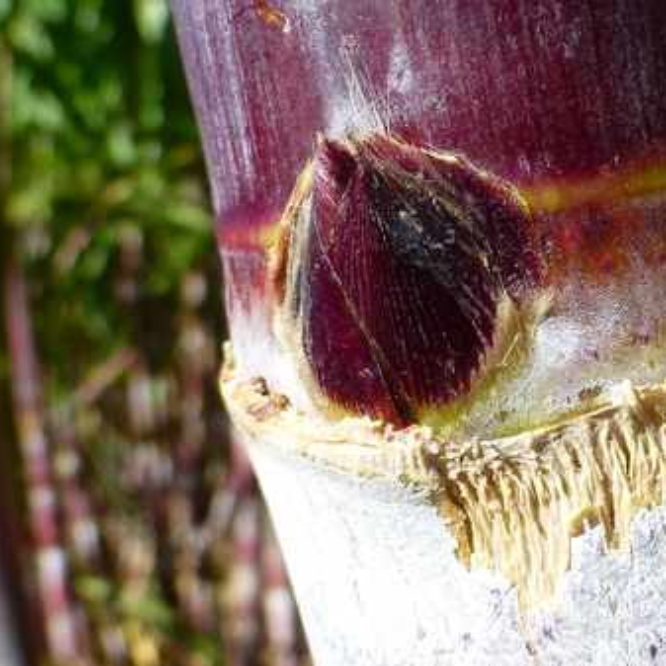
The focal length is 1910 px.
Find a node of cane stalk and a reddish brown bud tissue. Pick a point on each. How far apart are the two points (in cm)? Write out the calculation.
Node of cane stalk: pixel (542, 461), depth: about 10.4 cm
Reddish brown bud tissue: pixel (400, 275), depth: about 10.2 cm
Gap in the image plane: about 1.3 cm
Depth gap = 10.4 - 10.2 = 0.2 cm
Total distance = sqrt(gap in the image plane^2 + depth gap^2) = sqrt(1.3^2 + 0.2^2) = 1.3 cm
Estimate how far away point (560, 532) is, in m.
0.106
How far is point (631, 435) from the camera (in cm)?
10.4
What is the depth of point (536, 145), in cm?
9.9
